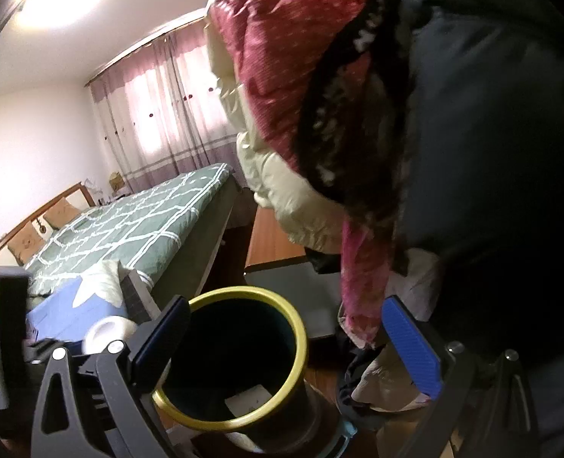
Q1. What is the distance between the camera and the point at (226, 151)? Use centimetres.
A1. Close to 278.5 cm.

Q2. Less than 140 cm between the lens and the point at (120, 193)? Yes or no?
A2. no

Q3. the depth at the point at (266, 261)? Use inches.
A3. Its depth is about 25.1 in.

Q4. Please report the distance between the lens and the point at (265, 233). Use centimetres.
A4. Its depth is about 77.3 cm.

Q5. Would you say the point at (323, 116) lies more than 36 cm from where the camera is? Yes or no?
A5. no

